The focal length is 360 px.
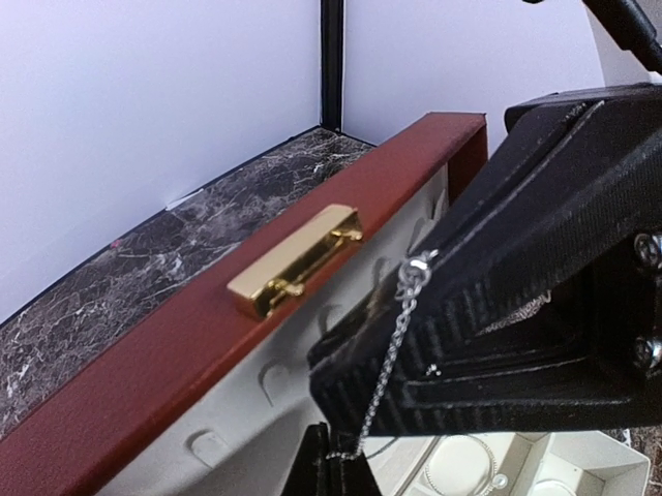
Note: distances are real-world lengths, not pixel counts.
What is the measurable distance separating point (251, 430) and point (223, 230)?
359 mm

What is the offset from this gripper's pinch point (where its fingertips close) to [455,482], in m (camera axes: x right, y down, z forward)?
(0.096, 0.118, 0.118)

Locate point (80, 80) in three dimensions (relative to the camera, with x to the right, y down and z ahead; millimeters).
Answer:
(-273, -191, 304)

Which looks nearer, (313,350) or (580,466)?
(313,350)

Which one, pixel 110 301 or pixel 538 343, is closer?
pixel 538 343

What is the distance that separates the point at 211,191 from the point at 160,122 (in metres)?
0.122

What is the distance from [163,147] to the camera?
0.439 meters

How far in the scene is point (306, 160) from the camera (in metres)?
0.537

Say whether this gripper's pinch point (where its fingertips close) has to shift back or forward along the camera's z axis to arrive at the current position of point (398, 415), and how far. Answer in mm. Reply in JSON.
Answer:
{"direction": "back", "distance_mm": 34}

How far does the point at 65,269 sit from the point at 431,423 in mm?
486

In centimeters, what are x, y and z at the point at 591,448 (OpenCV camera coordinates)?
(19.8, 14.7, 17.9)

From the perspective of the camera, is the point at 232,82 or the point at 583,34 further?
the point at 232,82

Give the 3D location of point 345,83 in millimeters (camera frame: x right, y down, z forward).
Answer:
(46, -322, 636)

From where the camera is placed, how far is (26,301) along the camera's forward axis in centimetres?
34.8

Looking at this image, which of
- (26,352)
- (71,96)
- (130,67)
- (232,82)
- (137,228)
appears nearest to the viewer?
(26,352)

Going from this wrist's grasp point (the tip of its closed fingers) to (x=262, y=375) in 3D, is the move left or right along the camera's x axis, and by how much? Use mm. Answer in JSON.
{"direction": "left", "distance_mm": 17}

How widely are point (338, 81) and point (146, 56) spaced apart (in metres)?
0.375

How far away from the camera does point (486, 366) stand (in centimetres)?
6.3

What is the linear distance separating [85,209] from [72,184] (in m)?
0.039

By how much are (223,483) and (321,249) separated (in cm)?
6.9

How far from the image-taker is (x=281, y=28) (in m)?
0.492

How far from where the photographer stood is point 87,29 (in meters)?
0.279

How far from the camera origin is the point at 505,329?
0.075 metres

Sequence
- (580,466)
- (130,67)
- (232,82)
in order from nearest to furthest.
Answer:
(580,466)
(130,67)
(232,82)

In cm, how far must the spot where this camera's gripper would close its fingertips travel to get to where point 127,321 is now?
30.6

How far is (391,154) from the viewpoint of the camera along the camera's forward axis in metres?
0.118

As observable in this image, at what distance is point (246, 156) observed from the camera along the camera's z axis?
0.570 m
